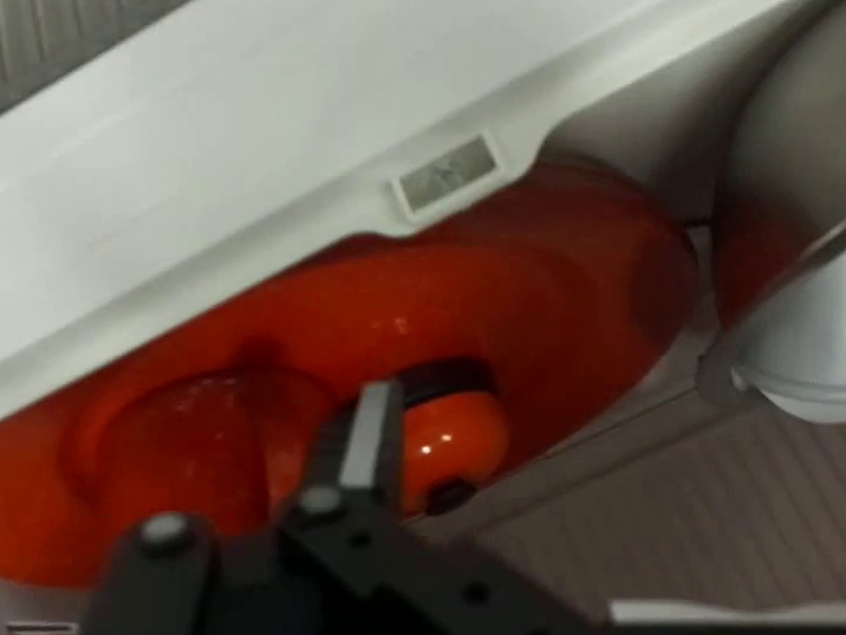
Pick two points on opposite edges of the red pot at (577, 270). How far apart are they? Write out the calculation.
Actual span ≈ 24.3 cm
Opposite edges: (0, 578), (680, 229)
Apparent span = √((680 − 0)² + (578 − 229)²) = 764 px
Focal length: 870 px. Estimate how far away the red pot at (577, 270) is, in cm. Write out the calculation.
Depth = focal length × actual span / apparent span = 870 × 24.3 / 764 = 27.7 cm
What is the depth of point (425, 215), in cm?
16.3
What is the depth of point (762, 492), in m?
0.41
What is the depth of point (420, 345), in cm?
30.2
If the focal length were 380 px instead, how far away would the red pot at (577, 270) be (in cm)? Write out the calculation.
Depth = focal length × actual span / apparent span = 380 × 24.3 / 764 = 12.1 cm
